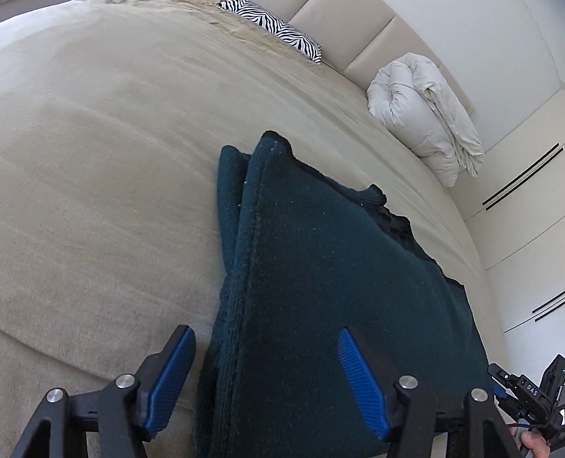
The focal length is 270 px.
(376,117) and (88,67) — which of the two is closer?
(88,67)

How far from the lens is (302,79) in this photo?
665 millimetres

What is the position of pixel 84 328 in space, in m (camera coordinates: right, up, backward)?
(-0.083, -0.040, -0.082)

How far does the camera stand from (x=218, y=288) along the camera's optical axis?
0.137 m

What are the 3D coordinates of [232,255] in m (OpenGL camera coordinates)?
(-0.029, -0.015, -0.149)

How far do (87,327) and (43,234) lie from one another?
52 mm

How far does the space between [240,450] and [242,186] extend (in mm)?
163

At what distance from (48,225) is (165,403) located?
102 millimetres

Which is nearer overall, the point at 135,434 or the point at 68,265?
the point at 135,434

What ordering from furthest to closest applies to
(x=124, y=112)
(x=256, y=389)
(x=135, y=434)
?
(x=124, y=112)
(x=256, y=389)
(x=135, y=434)

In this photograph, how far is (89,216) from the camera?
11.0 centimetres

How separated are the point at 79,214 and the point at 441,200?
1.093 m

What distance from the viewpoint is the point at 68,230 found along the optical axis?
10.0cm

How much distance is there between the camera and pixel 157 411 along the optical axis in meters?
0.055

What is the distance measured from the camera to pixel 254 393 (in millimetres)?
105

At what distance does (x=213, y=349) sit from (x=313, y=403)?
62 mm

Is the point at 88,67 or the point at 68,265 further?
the point at 88,67

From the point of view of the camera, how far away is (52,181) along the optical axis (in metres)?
0.104

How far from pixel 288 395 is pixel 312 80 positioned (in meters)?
0.852

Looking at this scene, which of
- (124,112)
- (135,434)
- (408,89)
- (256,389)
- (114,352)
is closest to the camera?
(135,434)

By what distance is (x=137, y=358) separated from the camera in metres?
0.090

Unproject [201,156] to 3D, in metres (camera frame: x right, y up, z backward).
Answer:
(-0.061, 0.057, -0.193)

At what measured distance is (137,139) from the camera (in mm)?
161
